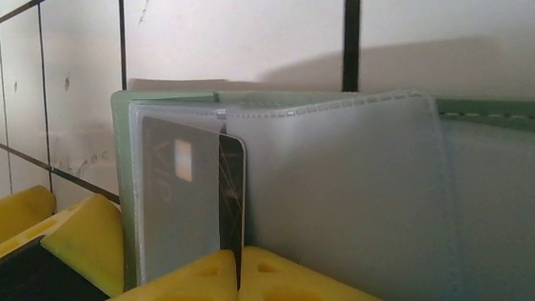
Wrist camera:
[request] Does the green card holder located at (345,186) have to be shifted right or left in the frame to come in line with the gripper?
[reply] Left
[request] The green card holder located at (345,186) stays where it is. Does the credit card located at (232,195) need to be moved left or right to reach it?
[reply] Right
